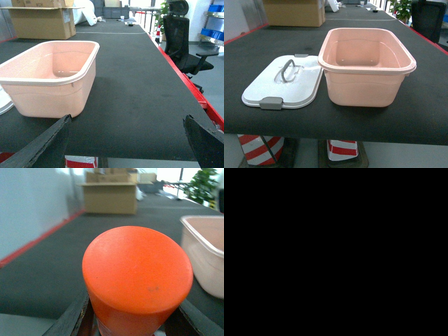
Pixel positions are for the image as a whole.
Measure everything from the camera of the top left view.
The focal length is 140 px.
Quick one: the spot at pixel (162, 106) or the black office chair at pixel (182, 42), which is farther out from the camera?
The black office chair at pixel (182, 42).

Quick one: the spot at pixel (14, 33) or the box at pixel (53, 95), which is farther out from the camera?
The spot at pixel (14, 33).

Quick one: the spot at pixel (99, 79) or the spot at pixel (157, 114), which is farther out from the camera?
The spot at pixel (99, 79).

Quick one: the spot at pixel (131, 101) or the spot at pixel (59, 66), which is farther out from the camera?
The spot at pixel (59, 66).

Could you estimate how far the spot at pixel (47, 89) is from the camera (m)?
Around 0.323 m.

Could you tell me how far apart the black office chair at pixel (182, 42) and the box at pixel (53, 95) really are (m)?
Around 1.558 m.

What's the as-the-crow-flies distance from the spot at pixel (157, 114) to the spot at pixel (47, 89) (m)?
Around 0.313 m.

